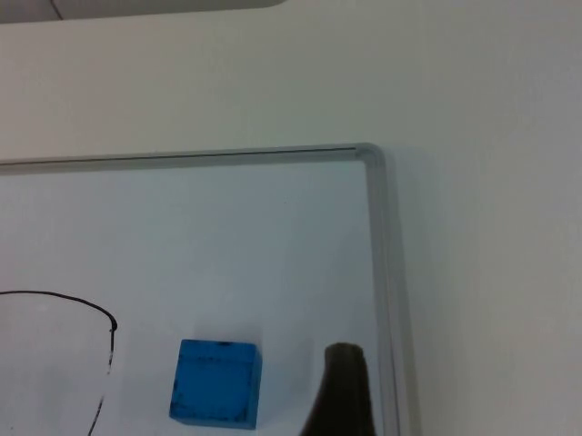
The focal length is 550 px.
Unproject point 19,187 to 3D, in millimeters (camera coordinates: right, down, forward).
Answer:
(-240, -41, 498)

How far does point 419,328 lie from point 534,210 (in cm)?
14.0

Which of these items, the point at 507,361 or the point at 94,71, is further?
the point at 94,71

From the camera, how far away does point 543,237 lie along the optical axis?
440mm

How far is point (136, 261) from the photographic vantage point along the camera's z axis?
45.6 centimetres

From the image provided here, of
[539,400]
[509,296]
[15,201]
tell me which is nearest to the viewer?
[539,400]

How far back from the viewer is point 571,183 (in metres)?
0.460

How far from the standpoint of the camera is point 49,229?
47.6cm

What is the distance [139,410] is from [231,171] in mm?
210

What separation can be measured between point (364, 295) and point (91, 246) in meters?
0.229

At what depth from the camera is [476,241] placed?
443mm

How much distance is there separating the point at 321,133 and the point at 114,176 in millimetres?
189

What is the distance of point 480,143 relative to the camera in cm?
48.4

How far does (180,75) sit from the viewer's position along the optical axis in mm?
548

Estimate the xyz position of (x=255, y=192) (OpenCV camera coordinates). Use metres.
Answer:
(-0.030, -0.036, 0.477)

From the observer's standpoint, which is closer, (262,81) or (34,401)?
(34,401)

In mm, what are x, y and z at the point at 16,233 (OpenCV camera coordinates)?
(-232, 0, 476)

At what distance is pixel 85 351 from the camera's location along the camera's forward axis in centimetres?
42.5

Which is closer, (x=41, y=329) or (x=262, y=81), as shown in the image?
(x=41, y=329)

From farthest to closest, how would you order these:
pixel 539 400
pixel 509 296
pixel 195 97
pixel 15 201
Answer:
pixel 195 97 > pixel 15 201 > pixel 509 296 > pixel 539 400

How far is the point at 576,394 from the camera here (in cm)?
38.6

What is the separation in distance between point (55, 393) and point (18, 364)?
4.0cm

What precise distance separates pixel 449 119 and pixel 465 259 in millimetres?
137
